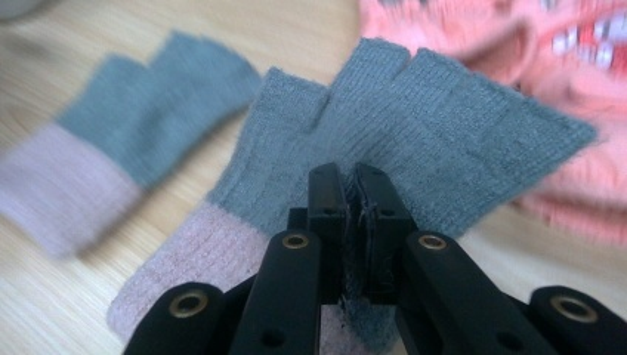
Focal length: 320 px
1. the depth at the spot at pixel [28, 135] in centimeters? Just the number.
20.6
2. Which is more close to camera, the spot at pixel [374, 71] or the spot at pixel [608, 59]?
spot at pixel [374, 71]
3. am i right that the spot at pixel [77, 46] is further from camera than the spot at pixel [252, 161]
yes
4. Quick one: depth of the spot at pixel [17, 53] in centimeters? Just the number.
23.9
5. Determine whether the spot at pixel [123, 25] is located at a distance greater than 40 cm from the camera.
no
